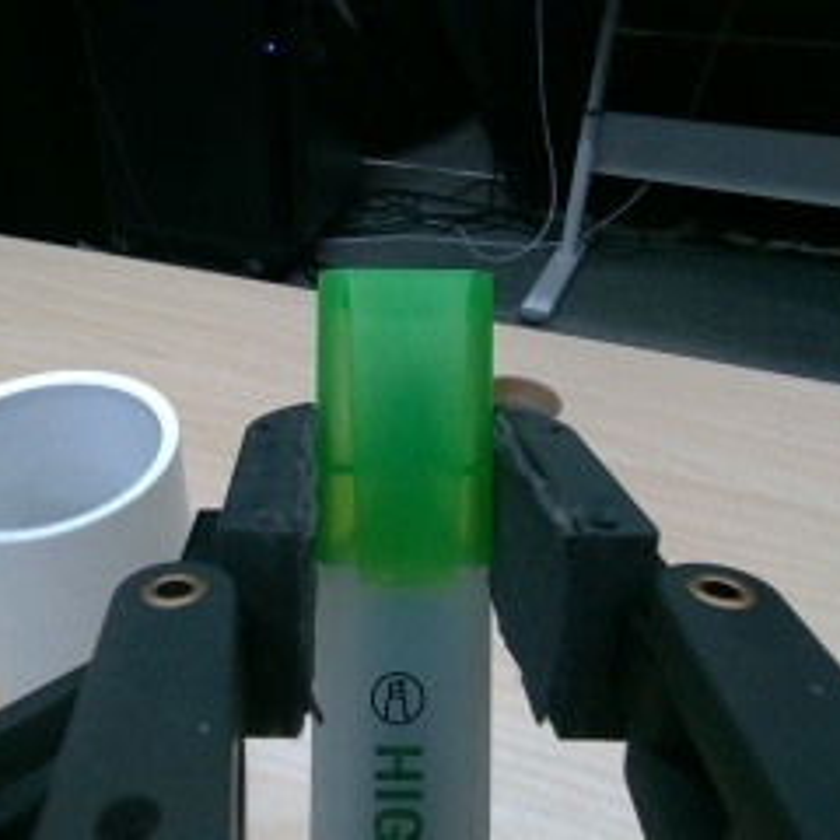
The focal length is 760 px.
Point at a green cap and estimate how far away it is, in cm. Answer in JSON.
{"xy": [404, 316], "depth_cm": 9.0}
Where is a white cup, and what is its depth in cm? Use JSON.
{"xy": [43, 498], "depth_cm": 29.1}
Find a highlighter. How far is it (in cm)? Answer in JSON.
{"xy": [404, 460], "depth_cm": 9.0}
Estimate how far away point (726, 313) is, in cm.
183.8
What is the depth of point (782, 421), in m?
0.414
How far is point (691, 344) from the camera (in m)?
1.726
